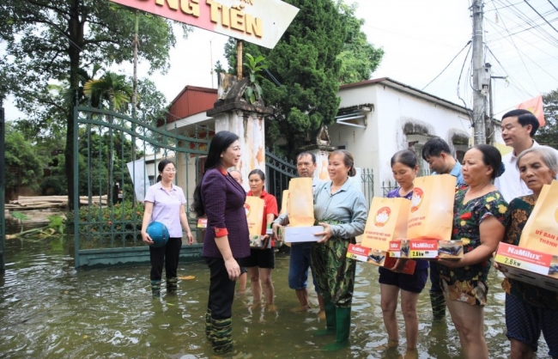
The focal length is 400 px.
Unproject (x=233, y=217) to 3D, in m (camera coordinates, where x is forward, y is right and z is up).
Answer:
(2.97, -0.35, -0.29)

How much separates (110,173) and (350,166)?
18.0 ft

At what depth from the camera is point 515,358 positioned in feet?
7.34

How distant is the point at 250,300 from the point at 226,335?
179 centimetres

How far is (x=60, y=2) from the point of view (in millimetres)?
15039

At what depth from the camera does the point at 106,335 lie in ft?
11.7

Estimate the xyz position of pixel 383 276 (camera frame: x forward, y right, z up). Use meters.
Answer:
(3.05, 0.80, -0.75)

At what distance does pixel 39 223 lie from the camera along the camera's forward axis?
51.9ft

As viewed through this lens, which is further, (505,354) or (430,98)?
(430,98)

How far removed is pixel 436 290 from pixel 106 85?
1181 centimetres

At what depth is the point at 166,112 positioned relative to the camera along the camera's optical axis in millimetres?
15648

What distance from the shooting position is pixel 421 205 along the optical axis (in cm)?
236

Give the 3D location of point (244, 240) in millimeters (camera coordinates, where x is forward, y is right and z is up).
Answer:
(3037, -267, -472)

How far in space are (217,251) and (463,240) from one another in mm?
1626

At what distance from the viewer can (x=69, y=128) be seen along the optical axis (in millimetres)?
15086

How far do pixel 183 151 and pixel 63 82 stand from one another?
14.0 metres

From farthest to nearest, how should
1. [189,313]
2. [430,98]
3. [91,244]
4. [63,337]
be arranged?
[430,98], [91,244], [189,313], [63,337]

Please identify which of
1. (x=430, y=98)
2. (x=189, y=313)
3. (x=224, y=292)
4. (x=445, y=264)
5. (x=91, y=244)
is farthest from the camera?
(x=430, y=98)

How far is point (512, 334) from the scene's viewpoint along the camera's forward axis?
223 cm

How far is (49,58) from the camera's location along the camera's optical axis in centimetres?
1591

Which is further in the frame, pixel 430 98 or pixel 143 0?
pixel 430 98

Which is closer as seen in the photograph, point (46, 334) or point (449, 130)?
point (46, 334)

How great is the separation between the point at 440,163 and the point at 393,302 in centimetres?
121
